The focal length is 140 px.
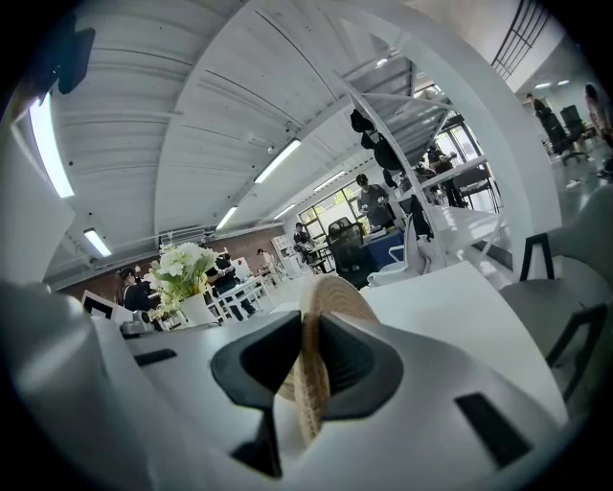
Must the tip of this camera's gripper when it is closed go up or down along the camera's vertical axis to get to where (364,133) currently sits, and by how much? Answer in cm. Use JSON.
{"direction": "up", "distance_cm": 119.6}

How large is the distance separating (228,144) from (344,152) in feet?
10.277

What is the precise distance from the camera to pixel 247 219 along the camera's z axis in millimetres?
5044

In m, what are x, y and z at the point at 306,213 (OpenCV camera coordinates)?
(-0.138, -0.969, 4.977)

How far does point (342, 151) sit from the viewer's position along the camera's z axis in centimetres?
370.0

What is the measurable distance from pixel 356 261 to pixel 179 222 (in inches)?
168.42

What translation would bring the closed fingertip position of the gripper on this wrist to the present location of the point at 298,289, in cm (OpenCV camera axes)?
(-33.6, 125.9, 370.0)

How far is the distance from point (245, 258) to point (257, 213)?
1.664 metres

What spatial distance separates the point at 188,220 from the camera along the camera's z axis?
3.190 meters

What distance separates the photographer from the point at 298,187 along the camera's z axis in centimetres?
455.6

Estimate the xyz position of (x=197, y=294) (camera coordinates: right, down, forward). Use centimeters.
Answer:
(-30.1, 14.3, 31.3)

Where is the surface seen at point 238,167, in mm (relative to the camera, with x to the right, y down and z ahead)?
(-1424, -1458, 2498)

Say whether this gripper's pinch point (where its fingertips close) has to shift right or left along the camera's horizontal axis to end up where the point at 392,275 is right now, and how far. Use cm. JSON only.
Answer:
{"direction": "right", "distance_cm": 58.1}

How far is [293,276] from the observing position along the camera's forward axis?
500.0 centimetres

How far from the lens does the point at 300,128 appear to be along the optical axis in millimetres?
2224

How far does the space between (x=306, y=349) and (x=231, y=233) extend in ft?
17.361

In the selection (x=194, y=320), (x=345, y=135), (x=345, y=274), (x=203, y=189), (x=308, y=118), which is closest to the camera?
(x=194, y=320)

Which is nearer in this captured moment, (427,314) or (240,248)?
(427,314)

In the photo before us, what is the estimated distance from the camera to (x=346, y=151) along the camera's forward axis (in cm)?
370.8

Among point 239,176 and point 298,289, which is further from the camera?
point 298,289

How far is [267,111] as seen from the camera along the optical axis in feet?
5.209

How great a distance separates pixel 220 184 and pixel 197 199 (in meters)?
0.681

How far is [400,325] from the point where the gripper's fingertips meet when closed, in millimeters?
280

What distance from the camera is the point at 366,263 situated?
1712mm

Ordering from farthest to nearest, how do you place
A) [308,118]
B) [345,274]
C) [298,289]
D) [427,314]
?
[298,289] > [308,118] > [345,274] > [427,314]

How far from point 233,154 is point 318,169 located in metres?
2.703
